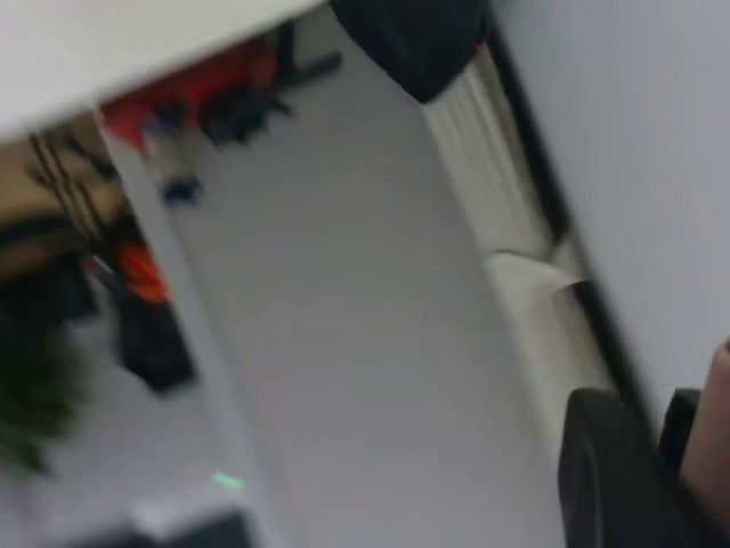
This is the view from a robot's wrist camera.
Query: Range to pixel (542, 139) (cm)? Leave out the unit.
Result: 109.3
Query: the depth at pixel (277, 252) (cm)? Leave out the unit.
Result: 137.7
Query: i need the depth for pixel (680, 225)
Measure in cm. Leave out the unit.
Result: 75.4
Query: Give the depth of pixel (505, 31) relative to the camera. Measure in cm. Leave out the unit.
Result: 105.2
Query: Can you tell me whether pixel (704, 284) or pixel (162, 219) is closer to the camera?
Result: pixel (704, 284)
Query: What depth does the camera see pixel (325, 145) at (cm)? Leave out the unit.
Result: 138.5
